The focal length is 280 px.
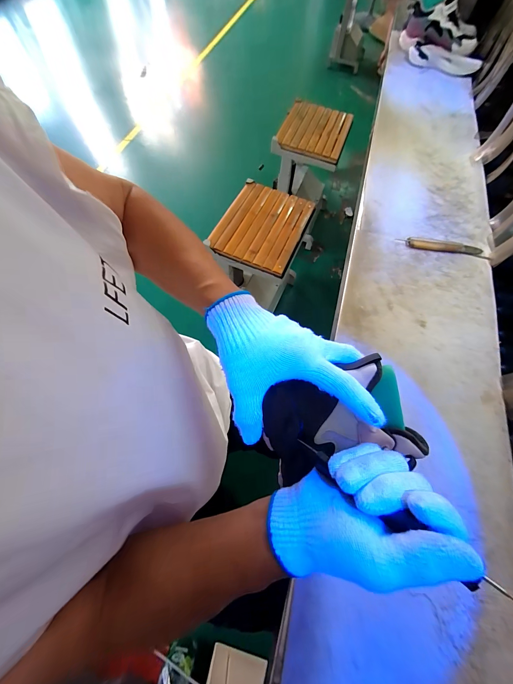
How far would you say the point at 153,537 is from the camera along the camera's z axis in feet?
0.993

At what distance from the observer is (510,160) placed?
27.17 inches

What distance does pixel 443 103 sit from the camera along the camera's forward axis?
901 mm

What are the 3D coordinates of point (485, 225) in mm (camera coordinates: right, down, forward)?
(546, -277, 646)

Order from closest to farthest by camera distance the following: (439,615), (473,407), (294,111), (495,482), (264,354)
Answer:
(264,354)
(439,615)
(495,482)
(473,407)
(294,111)

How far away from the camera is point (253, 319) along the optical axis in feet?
0.924

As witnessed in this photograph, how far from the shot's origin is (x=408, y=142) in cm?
80.2

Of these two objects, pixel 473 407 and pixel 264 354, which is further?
pixel 473 407

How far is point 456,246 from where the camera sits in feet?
1.968

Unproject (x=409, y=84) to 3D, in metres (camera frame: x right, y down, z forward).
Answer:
(0.534, -0.896, 0.941)

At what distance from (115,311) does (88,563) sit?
208mm

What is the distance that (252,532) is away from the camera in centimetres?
26.3

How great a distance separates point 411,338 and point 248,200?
801mm

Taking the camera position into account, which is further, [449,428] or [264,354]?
[449,428]

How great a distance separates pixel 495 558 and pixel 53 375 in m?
0.556

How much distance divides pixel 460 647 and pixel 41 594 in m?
0.460

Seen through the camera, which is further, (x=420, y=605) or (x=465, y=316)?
(x=465, y=316)

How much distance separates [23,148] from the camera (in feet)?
0.673

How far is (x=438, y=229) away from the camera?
0.641 meters

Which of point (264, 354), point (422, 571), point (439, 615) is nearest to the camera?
point (422, 571)

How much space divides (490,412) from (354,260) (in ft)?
1.200

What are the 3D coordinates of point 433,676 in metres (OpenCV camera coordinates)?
(0.208, 0.390, 0.328)
